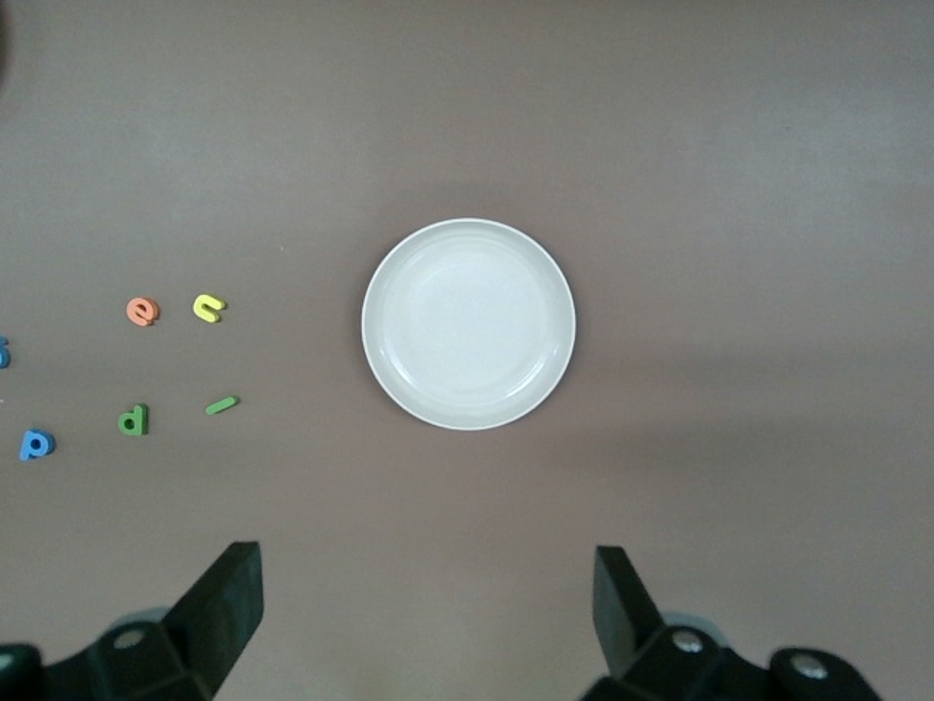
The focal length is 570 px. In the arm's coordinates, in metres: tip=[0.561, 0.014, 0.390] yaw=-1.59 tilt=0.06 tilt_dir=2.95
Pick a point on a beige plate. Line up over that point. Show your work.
Beige plate: pixel (467, 323)
Spot straight below the gripper: (459, 344)
Error right in the picture ≈ 0.009 m
Error up in the picture ≈ 0.021 m
Picture right, in the arm's axes = (cos(yaw), sin(yaw)) = (cos(-1.59), sin(-1.59)) = (-0.019, -1.000)
Picture up, in the arm's axes = (-sin(yaw), cos(yaw)) = (1.000, -0.019)
Move = error right × picture right + error up × picture up = 0.009 × (-0.019, -1.000) + 0.021 × (1.000, -0.019) = (0.021, -0.009) m
Goal = tip + move = (0.561, 0.014) + (0.021, -0.009) = (0.582, 0.005) m
Distance to move = √(0.021² + (-0.009)²) = 0.023 m
Already lined up (within 0.02 m)? 0.023 ≥ 0.02, so no
